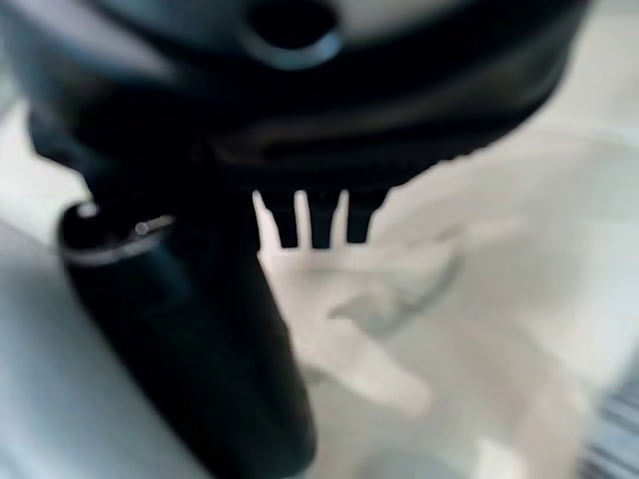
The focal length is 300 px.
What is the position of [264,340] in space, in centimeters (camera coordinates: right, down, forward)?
(-1.6, 2.6, 8.6)

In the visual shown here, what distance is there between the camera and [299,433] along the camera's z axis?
0.10m

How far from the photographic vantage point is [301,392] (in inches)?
4.17

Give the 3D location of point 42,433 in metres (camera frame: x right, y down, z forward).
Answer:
(-0.057, 0.038, 0.061)

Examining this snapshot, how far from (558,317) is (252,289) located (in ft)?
0.68

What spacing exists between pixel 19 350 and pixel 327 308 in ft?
0.79

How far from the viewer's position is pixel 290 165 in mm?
64

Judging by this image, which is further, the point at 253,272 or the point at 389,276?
the point at 389,276

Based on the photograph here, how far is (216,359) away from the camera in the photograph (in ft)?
0.24

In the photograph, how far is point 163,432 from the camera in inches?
2.89

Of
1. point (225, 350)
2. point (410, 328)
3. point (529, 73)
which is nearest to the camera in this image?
point (529, 73)

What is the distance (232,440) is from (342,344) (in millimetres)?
184

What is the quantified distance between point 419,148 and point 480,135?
12mm

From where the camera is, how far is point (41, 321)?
2.37 inches

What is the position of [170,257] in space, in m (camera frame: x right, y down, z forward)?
(-0.031, 0.002, 0.063)

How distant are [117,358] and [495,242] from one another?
241 millimetres

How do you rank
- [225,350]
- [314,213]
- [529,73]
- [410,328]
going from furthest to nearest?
[410,328], [314,213], [225,350], [529,73]

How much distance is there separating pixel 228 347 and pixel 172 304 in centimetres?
1.9

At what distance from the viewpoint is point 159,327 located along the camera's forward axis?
2.58 inches

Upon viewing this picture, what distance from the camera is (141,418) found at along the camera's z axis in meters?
0.07

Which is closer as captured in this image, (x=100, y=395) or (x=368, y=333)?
(x=100, y=395)

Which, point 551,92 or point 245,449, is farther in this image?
point 245,449

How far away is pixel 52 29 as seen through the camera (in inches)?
1.58
